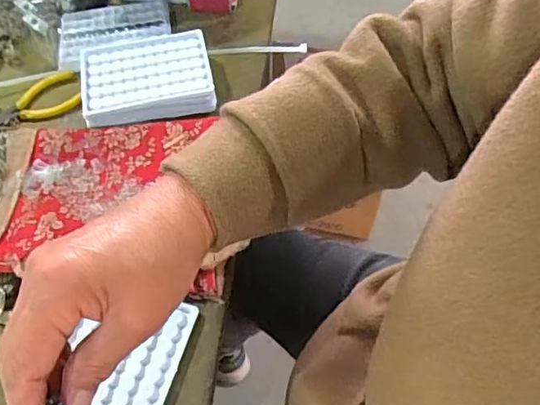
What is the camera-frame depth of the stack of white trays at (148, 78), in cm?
53.2
